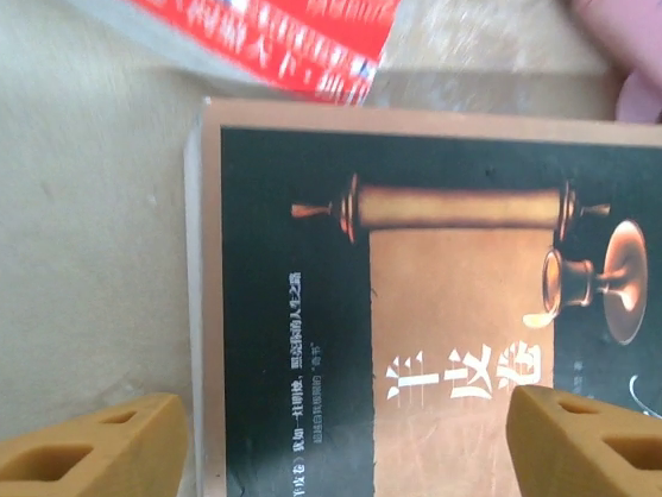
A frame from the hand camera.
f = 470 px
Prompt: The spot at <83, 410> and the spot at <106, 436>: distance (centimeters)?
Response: My estimate is 5.2 centimeters.

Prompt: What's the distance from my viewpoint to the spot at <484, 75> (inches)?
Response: It's 7.4 inches away.

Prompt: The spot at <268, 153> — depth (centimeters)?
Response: That's 11.1 centimeters.

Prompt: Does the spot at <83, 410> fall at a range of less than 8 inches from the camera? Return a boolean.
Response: True

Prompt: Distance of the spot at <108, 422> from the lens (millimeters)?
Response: 79 millimeters, roughly.

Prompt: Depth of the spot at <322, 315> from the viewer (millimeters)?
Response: Looks like 115 millimeters.

